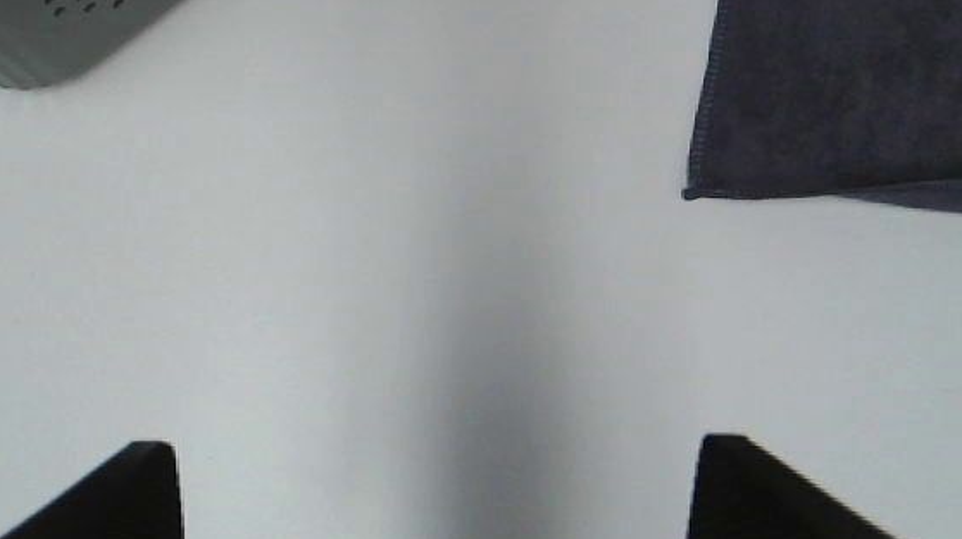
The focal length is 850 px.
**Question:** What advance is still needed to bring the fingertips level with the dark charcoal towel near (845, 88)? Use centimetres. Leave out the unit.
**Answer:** 31.0

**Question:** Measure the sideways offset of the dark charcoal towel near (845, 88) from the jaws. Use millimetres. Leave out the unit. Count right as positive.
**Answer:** 201

